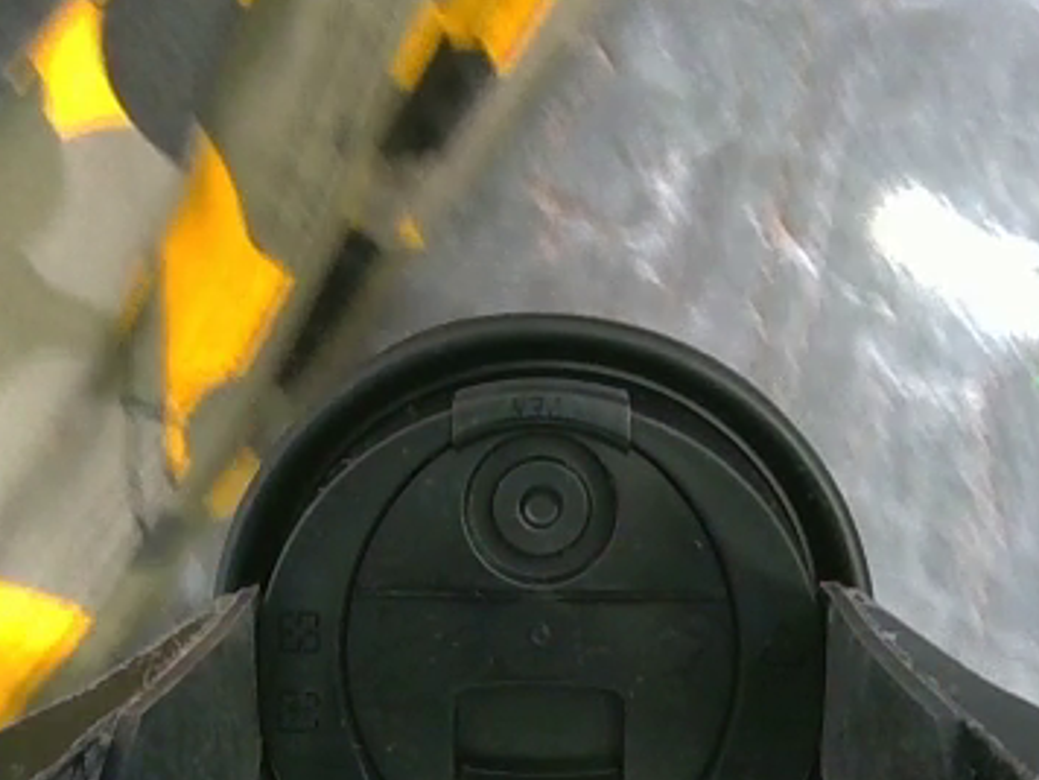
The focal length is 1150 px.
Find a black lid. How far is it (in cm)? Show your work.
Location: (544, 550)
Opposite edges: (223, 572), (819, 702)
Apparent size = sqrt((819 - 223)^2 + (702 - 572)^2) = 610 px
Actual size ≈ 7.7 cm
Distance = focal length * actual size / apparent size = 1150 * 7.7 / 610 = 14.5 cm
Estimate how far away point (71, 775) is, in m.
0.087
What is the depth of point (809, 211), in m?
0.232
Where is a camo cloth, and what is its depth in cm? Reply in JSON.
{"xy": [45, 97], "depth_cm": 20.0}
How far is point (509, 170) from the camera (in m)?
0.235
